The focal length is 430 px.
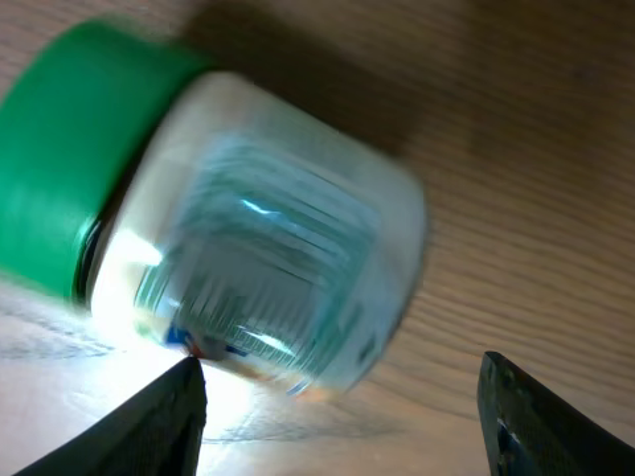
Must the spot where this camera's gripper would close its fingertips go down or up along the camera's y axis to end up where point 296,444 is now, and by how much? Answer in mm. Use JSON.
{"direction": "down", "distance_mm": 50}

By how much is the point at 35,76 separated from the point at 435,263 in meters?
0.129

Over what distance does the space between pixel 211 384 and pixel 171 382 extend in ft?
0.284

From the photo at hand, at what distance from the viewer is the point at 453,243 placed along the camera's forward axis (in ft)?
0.503

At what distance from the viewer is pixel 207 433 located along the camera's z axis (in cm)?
17.1

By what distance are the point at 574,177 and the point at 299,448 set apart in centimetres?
14.9

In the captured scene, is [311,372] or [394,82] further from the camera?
[394,82]

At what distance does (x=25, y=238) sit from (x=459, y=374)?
15.2 centimetres

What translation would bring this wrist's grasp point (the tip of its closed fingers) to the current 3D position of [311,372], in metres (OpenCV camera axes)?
(-0.005, -0.003, 0.007)

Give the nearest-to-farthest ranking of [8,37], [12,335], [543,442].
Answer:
[543,442] → [8,37] → [12,335]

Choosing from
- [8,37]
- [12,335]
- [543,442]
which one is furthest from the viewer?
[12,335]

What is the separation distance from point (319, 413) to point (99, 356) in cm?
8.5

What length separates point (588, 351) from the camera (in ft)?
0.558

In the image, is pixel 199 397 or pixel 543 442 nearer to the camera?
pixel 543 442

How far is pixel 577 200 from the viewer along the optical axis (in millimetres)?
151

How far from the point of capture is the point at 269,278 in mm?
93

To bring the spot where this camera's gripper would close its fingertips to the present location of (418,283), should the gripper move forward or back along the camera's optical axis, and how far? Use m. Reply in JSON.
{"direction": "forward", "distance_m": 0.062}

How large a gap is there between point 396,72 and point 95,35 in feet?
0.277

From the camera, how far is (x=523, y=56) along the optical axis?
13.6 cm

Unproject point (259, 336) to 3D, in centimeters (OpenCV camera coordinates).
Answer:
(-1.3, 2.2, 9.6)

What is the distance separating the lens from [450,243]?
15.3 cm

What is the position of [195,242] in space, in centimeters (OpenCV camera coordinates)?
(-2.5, 0.1, 9.0)

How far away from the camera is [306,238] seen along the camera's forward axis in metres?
0.094

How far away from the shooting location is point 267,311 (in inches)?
3.73

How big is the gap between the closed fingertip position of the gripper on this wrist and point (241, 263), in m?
0.035

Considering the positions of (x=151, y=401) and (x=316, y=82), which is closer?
(x=151, y=401)

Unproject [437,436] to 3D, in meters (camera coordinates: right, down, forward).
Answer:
(0.051, 0.084, 0.178)
